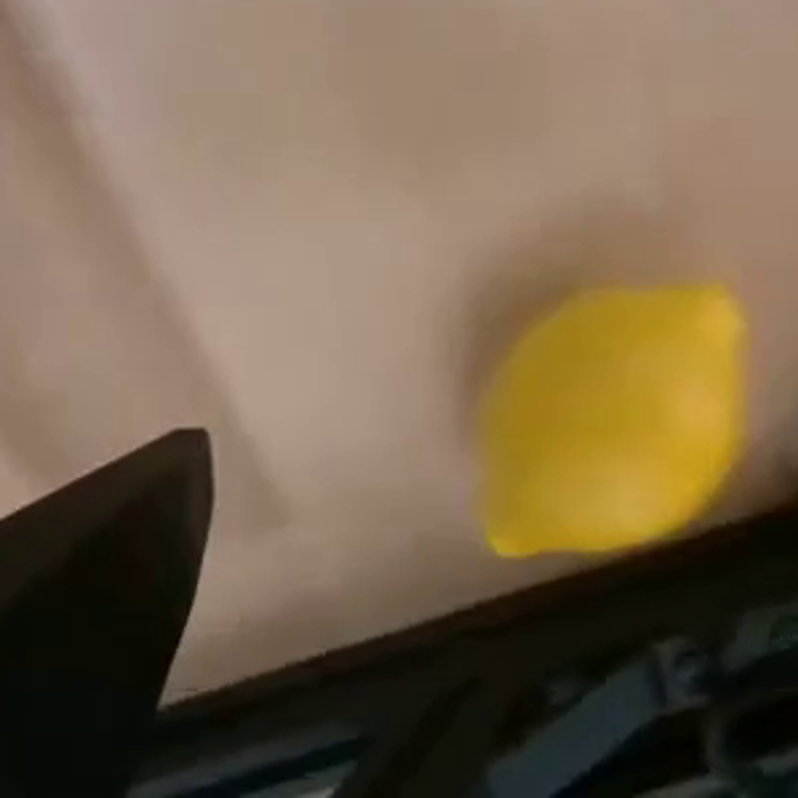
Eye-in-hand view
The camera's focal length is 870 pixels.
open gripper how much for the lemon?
50 millimetres
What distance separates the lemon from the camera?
158 millimetres
